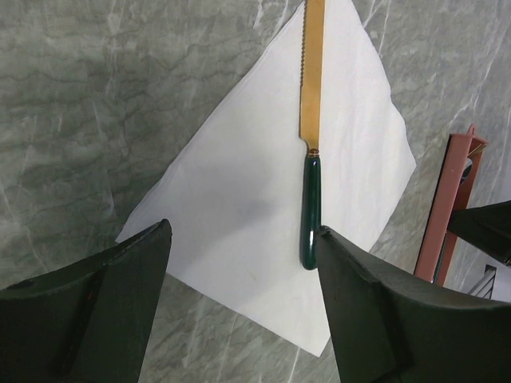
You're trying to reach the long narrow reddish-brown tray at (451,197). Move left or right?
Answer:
right
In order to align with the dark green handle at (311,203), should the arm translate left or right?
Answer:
right
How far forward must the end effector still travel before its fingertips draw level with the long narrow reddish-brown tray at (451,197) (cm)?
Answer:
13.6
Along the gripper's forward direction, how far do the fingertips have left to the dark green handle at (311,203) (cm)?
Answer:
5.0
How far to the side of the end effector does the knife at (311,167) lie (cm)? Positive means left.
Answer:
-4.3
